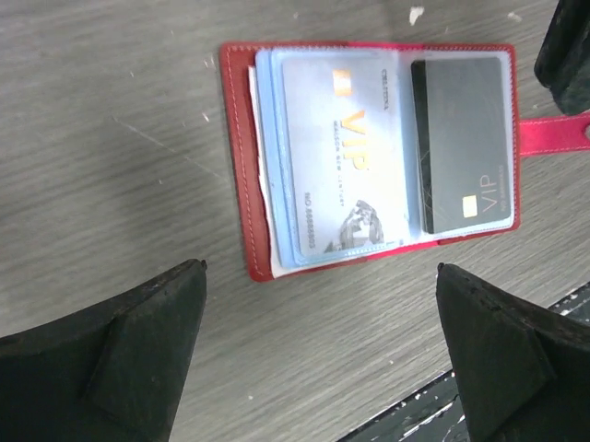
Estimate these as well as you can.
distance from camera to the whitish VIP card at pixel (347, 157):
183 mm
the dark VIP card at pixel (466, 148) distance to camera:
199 mm
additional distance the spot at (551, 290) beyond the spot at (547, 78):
112 mm
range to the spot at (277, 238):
178 mm
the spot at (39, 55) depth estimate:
154 mm
